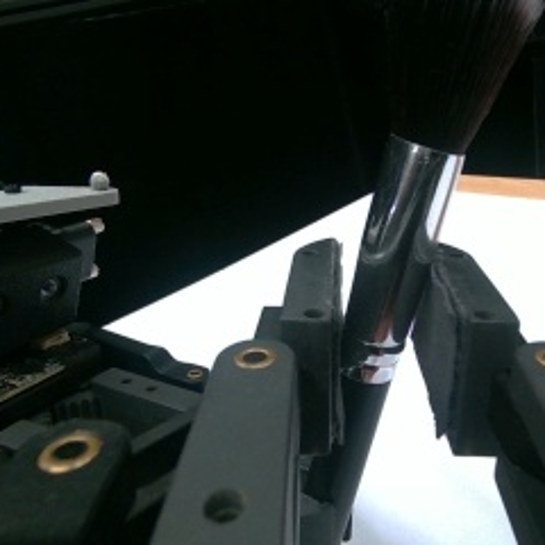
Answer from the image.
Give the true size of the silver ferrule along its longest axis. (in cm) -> About 4 centimeters.
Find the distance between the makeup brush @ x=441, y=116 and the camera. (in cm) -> It's roughly 8 centimeters from the lens.
